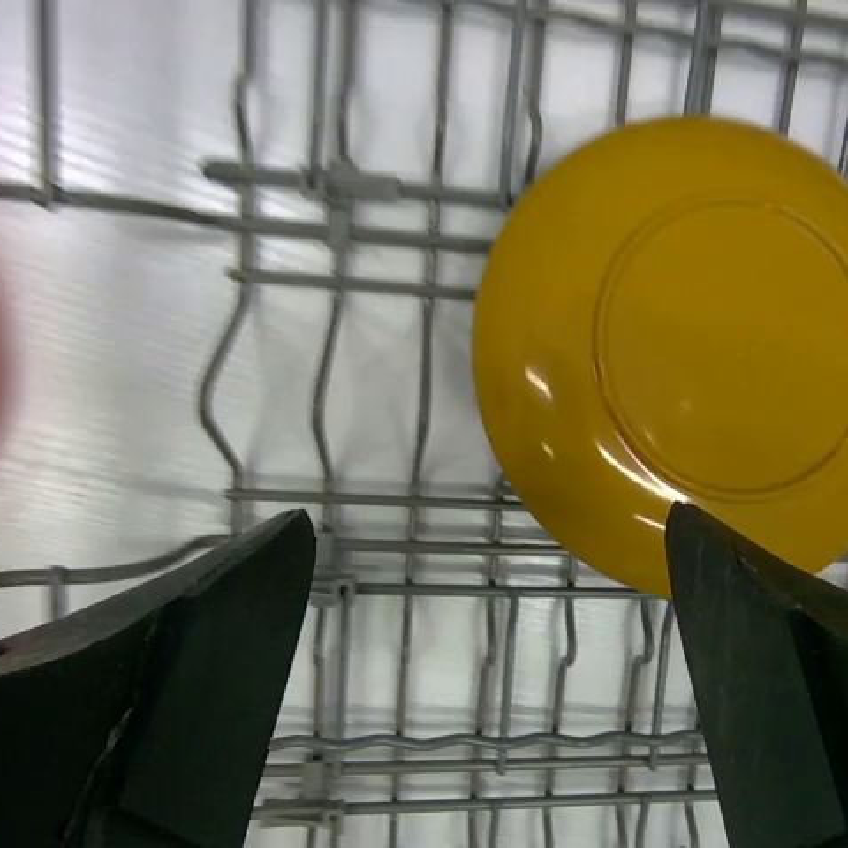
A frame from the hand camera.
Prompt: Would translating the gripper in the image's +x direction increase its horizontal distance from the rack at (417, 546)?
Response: Yes

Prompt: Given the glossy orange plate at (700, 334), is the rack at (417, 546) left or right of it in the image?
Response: left

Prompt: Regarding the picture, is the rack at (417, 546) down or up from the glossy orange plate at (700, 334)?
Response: down

